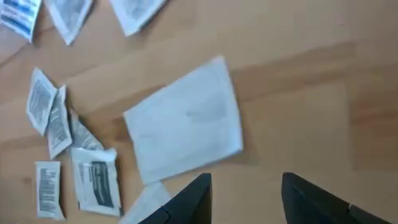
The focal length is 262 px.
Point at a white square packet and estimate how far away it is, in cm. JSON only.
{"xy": [186, 118], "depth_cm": 14.9}
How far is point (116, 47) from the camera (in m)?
0.180
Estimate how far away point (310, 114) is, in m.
0.114
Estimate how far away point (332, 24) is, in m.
0.109
